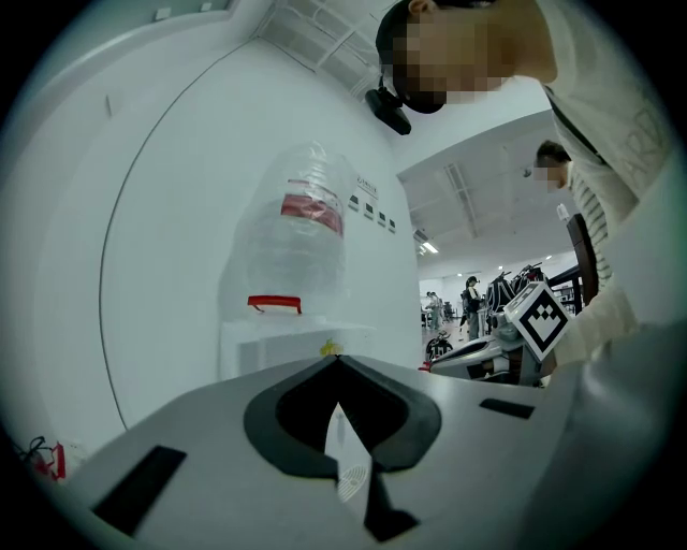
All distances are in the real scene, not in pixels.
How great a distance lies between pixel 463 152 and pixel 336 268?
68.79 inches

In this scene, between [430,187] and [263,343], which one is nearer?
[263,343]

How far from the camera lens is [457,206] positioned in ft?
11.868

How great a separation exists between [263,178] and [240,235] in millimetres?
160

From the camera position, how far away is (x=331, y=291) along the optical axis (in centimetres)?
34.9

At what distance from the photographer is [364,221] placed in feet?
3.007

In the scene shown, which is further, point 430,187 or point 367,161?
point 430,187

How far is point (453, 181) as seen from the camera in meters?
2.825

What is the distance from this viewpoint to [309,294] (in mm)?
318

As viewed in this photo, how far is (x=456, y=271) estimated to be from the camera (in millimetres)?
5443

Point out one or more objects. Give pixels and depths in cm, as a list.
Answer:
- dispenser [284,344]: 21.0 cm

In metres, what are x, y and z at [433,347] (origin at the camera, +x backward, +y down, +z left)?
(-2.019, 1.048, -1.284)

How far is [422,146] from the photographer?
1.283 meters

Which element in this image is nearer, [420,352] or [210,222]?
[210,222]

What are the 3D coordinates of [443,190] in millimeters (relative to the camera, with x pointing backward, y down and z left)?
(-3129, -1918, -2318)

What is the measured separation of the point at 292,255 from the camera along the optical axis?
11.85 inches

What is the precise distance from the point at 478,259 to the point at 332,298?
6750mm

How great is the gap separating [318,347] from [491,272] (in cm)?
678.9
